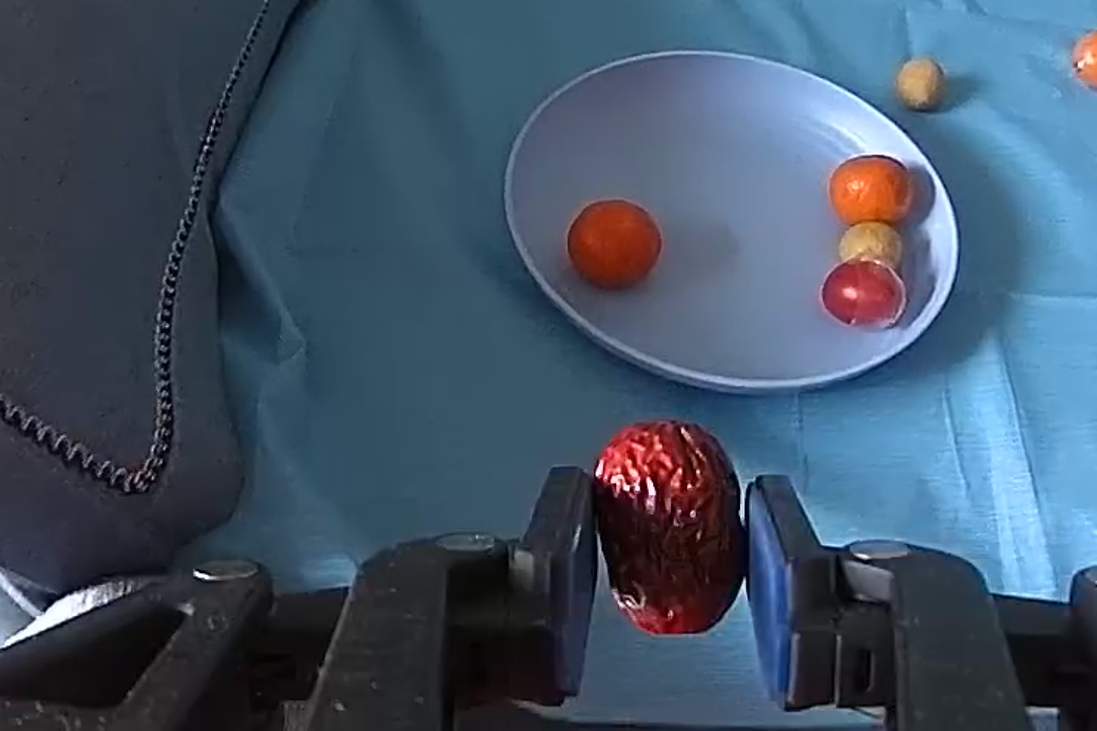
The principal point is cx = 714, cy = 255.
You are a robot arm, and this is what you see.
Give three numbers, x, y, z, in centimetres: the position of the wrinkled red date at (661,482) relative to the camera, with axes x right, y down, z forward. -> -0.2, 3.1, 13.5
